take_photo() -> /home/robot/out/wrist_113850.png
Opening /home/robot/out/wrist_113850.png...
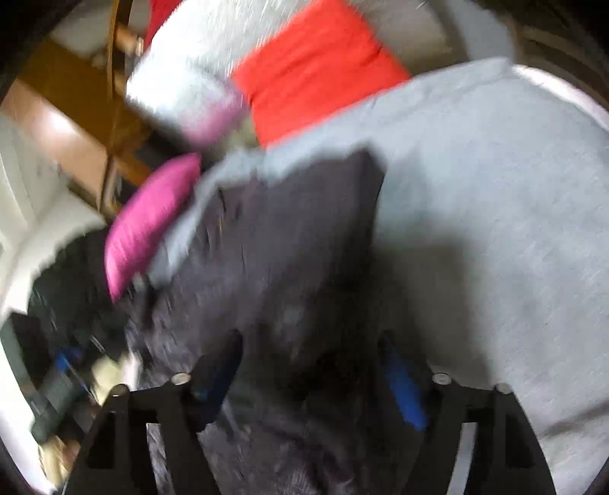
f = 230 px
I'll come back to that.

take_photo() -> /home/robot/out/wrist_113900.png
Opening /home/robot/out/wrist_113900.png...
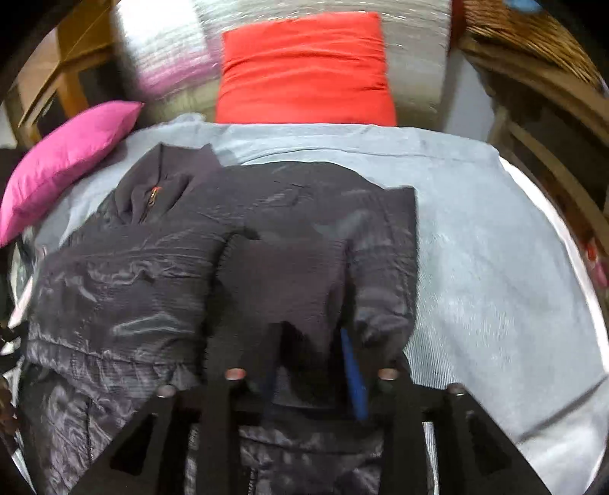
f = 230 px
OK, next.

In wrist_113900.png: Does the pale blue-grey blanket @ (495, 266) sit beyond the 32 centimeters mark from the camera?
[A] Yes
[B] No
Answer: B
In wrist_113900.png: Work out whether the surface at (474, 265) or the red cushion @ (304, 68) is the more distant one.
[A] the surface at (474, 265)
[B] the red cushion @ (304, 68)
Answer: B
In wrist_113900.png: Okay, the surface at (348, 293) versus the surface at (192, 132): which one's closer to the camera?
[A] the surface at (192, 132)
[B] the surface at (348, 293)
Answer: B
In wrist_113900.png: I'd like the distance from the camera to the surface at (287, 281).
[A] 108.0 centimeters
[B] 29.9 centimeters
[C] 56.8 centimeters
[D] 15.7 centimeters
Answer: D
